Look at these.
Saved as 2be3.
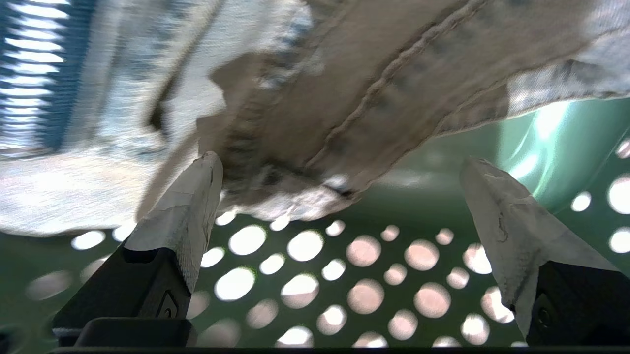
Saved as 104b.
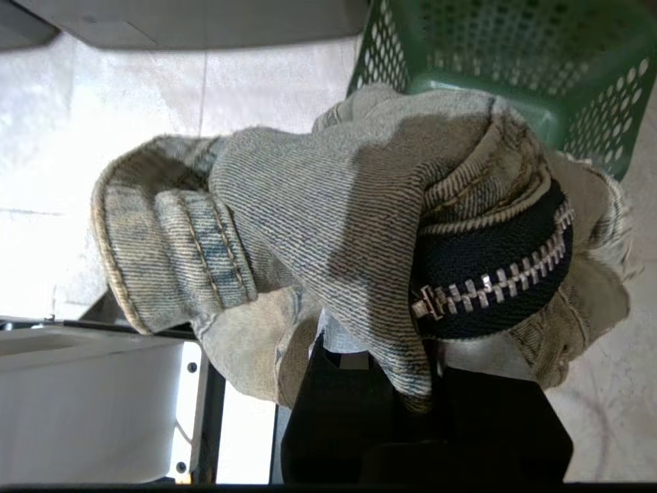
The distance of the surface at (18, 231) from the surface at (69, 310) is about 0.241 metres.
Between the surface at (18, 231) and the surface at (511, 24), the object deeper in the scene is the surface at (18, 231).
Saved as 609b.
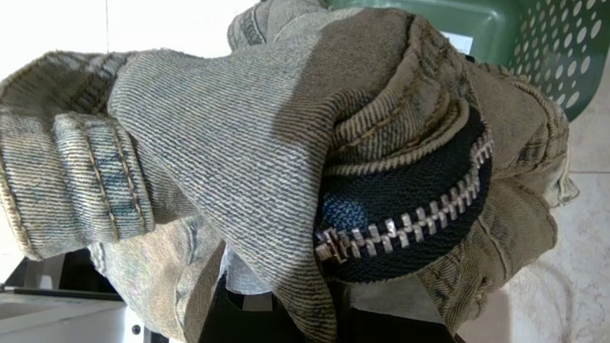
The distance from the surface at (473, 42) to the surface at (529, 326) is 0.508 metres.
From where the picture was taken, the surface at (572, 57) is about 0.565 metres away.
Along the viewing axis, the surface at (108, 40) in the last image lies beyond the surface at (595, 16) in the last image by 0.369 metres.
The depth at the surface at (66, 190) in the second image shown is 1.090 metres.
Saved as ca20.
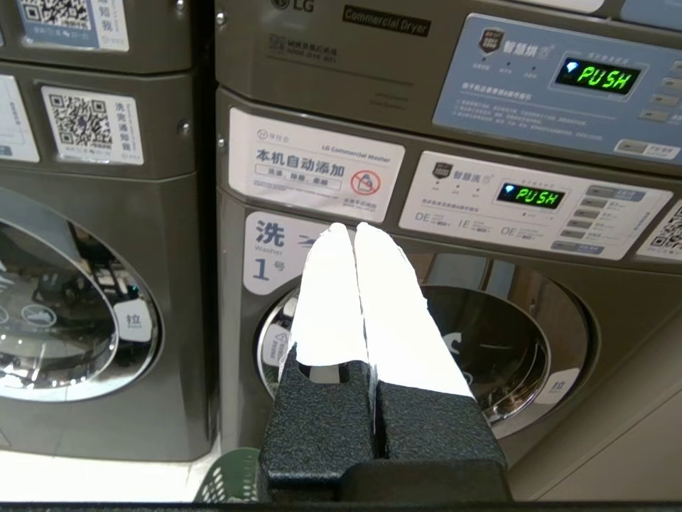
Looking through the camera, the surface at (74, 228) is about 0.606 metres away.
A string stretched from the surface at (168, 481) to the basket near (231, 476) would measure 0.279 metres.
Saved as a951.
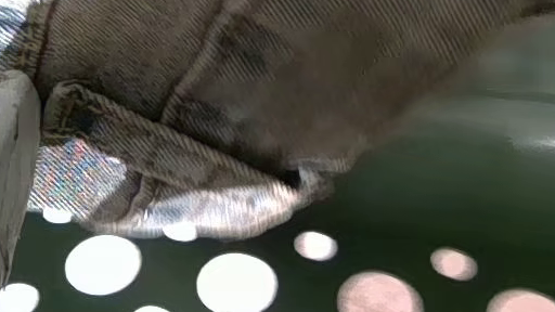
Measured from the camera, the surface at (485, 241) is 0.181 metres away.
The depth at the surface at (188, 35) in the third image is 0.883 metres.
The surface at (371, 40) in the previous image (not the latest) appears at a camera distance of 0.412 metres.
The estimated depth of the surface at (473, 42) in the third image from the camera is 0.810 metres.
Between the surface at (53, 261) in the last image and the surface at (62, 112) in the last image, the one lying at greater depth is the surface at (53, 261) in the last image.
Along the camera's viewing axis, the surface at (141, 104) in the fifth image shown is 0.138 metres out.
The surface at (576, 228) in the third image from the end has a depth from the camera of 0.811 metres.
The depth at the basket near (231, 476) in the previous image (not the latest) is 0.935 metres.
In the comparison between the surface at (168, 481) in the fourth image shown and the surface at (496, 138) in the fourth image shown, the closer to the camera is the surface at (496, 138) in the fourth image shown.
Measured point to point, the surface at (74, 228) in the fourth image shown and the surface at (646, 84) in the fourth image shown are 0.670 metres apart.
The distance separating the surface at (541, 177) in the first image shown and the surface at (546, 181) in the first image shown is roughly 0.004 metres.
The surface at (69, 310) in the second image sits 1.072 metres from the camera.
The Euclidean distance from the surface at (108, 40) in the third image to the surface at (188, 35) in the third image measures 0.174 metres.
